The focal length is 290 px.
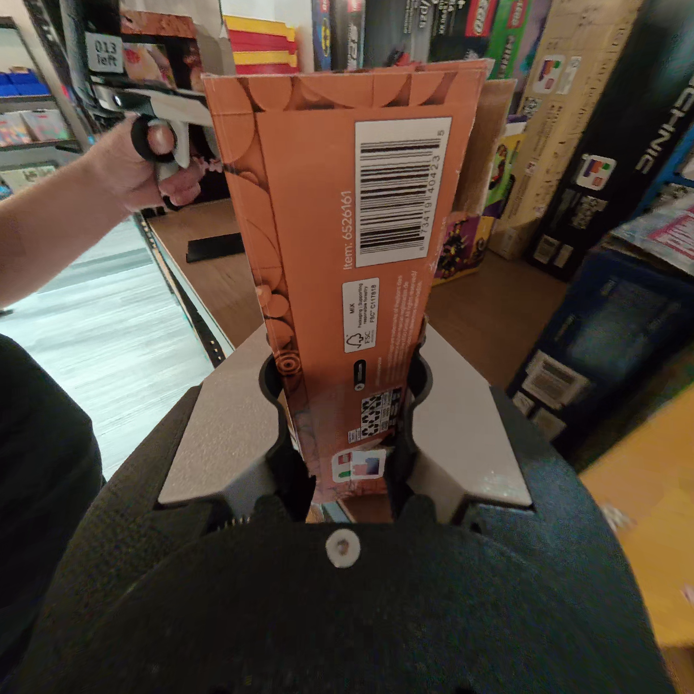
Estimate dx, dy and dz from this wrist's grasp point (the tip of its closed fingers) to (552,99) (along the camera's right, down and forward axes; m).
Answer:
(0.221, -0.252, 0.162)

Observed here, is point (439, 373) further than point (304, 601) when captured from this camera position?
Yes

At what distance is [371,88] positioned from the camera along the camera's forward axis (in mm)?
59

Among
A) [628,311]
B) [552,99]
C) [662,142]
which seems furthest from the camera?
[552,99]

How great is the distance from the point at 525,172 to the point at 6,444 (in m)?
0.61

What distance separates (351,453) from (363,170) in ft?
0.39

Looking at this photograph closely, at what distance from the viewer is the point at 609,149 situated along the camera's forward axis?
0.990 ft

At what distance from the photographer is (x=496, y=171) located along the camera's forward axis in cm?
30.8

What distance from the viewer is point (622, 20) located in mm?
259

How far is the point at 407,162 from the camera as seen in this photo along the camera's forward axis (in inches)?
2.73

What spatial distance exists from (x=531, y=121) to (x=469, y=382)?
1.344ft

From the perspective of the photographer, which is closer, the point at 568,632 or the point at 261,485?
the point at 568,632

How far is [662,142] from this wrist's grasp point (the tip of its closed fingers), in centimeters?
35.6

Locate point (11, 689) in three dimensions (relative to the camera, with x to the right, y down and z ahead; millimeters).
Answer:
(-301, 307, 261)

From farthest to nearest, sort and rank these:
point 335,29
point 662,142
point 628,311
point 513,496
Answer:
point 662,142, point 335,29, point 628,311, point 513,496

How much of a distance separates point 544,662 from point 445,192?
0.296 feet

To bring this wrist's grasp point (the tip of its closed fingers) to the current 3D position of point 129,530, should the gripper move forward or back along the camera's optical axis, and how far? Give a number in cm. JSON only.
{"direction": "back", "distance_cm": 9.7}

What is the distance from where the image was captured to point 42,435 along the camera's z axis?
28.3 cm

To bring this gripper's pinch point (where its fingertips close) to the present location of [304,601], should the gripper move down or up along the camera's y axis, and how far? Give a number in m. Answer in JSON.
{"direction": "down", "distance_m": 0.053}

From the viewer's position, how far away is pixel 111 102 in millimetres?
281

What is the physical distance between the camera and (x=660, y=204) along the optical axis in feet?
0.80

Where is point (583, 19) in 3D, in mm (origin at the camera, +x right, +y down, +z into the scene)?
(223, -308, 274)

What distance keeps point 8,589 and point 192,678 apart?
38.0 cm

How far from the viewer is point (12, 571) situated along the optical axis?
25.2cm

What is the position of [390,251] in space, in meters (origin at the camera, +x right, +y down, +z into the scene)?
(0.012, -0.027, 0.083)

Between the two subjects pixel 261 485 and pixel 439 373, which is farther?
pixel 439 373

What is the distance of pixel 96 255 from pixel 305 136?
159.65 inches
